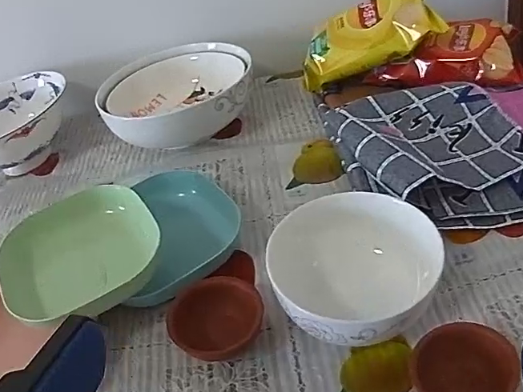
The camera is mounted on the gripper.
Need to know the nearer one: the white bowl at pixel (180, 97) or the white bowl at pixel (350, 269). The white bowl at pixel (350, 269).
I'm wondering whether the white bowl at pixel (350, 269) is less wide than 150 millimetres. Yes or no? Yes.
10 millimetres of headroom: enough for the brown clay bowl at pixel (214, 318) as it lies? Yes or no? No.
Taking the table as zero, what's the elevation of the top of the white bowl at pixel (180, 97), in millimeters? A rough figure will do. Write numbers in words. Sixty-nine millimetres.
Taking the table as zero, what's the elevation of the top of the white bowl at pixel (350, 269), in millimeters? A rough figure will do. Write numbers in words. Fifty-nine millimetres.
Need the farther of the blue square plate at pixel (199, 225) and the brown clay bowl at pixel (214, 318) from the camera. The blue square plate.
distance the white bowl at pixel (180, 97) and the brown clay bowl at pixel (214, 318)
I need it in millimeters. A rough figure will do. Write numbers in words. Three hundred seventy-two millimetres.
